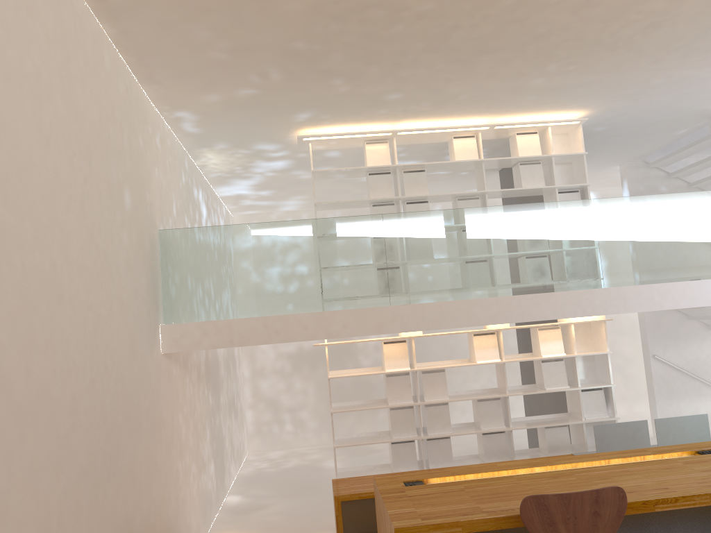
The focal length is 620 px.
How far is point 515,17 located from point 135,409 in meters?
3.69

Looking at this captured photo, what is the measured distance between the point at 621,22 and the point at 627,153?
4177mm

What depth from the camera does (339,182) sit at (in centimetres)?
857

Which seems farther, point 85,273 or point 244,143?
point 244,143

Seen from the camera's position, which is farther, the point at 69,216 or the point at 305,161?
the point at 305,161

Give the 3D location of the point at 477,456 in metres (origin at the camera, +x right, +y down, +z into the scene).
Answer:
(1.26, 1.97, 6.37)

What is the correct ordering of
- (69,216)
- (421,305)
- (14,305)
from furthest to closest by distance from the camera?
(421,305) > (69,216) > (14,305)

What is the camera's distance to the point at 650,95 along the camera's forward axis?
5981mm

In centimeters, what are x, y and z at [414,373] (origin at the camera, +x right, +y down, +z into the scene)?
(59, 107, 620)

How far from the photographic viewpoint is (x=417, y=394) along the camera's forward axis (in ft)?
20.0

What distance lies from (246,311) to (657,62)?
4.00 meters

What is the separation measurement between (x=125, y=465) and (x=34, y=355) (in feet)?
4.46

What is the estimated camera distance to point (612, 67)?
520cm

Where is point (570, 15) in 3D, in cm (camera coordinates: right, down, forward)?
(151, -177, 434)

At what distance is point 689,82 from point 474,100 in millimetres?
2014

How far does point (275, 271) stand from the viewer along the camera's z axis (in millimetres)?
4997

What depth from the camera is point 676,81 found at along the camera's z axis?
5656mm

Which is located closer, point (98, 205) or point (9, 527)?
point (9, 527)

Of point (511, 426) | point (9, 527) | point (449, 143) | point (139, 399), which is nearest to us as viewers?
point (9, 527)

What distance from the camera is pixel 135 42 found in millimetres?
4127

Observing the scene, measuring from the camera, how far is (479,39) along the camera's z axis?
14.9 feet

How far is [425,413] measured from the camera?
614cm

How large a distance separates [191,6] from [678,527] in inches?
156
